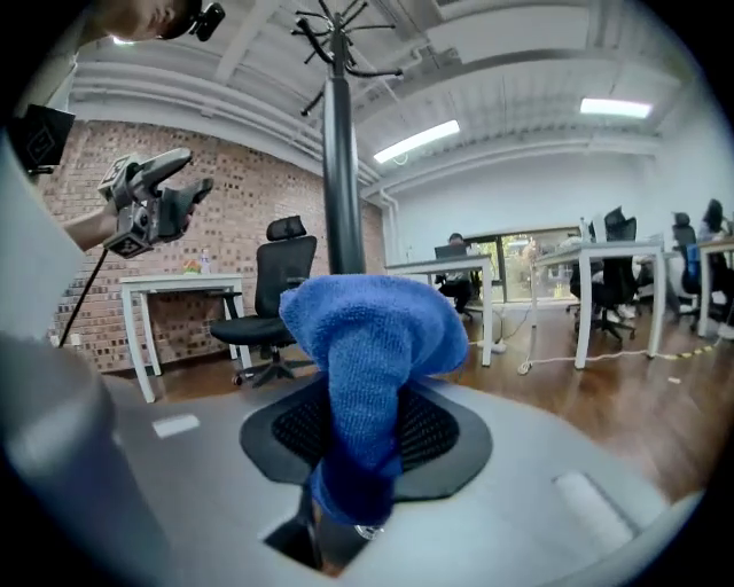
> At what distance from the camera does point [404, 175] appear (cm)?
262.8cm.
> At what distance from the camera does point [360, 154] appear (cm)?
260.1cm.
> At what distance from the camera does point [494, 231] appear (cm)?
258.0cm.
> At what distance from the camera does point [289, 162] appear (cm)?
190.9cm.
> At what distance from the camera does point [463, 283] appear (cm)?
209.4cm.
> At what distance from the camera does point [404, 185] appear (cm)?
284.9cm.
